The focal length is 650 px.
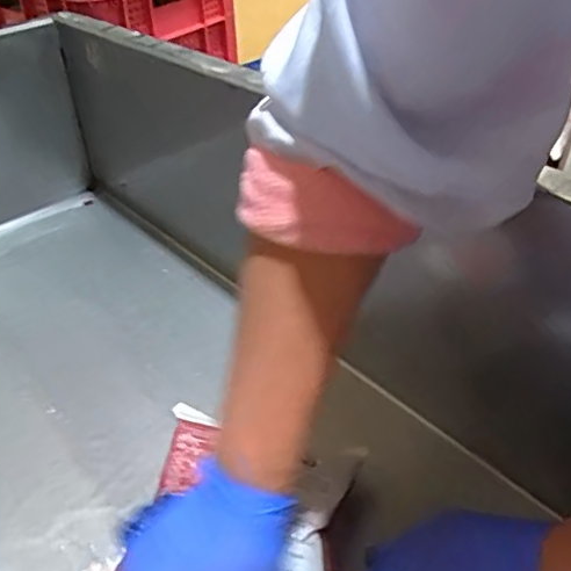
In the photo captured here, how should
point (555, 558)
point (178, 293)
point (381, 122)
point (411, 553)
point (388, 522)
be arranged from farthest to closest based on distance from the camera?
1. point (178, 293)
2. point (388, 522)
3. point (411, 553)
4. point (555, 558)
5. point (381, 122)

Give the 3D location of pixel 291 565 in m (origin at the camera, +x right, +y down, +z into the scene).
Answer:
(0.003, 0.171, 0.421)

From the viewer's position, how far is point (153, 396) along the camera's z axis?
0.575 meters

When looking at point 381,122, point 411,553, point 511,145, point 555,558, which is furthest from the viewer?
point 411,553

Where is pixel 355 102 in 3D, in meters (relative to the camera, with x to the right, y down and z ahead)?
(0.030, -0.078, 0.273)

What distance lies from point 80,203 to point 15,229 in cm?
8.8

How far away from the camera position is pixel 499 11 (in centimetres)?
23.4

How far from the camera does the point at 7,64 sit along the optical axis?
2.365 ft

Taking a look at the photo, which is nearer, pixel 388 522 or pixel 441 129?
pixel 441 129

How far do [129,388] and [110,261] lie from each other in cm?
20.0

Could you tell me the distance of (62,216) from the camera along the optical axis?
31.76 inches

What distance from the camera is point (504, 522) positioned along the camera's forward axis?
0.389 m

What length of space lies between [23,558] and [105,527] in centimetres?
5.6

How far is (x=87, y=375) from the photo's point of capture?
598 mm

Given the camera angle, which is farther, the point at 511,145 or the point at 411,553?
the point at 411,553

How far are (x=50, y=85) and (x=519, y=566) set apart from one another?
72.6 cm

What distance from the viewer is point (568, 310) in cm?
56.8

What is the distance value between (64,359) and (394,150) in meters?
0.437

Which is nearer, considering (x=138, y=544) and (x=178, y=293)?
(x=138, y=544)

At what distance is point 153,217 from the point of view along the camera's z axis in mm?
803

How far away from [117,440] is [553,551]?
33.0 centimetres

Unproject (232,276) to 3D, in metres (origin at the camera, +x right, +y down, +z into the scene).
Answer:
(-0.056, -0.010, 0.688)

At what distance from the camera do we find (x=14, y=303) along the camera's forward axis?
67.0 centimetres
